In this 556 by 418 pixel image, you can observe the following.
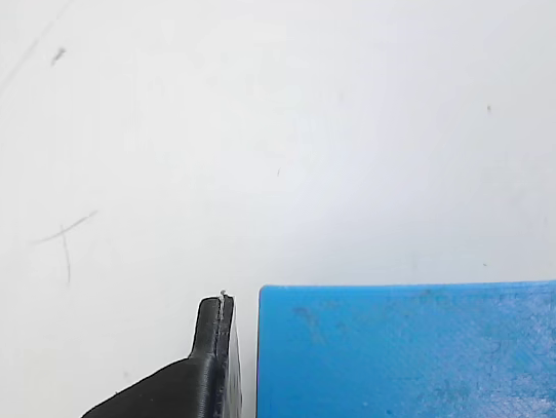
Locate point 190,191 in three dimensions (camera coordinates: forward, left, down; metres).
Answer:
(0.158, 0.020, -0.004)

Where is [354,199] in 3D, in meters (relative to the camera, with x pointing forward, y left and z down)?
(0.154, -0.017, -0.002)

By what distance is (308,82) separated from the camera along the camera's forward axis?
165 millimetres

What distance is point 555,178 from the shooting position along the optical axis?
15.1 cm

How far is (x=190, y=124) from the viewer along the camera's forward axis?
0.536 feet

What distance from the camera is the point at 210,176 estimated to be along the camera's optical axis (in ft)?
0.520

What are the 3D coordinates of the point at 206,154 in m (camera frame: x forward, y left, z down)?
(0.160, 0.016, -0.012)

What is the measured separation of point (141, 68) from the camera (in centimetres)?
17.0

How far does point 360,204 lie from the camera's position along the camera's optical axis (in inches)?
6.06

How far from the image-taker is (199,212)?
0.512 ft

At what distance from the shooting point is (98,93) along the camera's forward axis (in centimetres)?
16.9

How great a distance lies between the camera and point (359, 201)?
154 millimetres
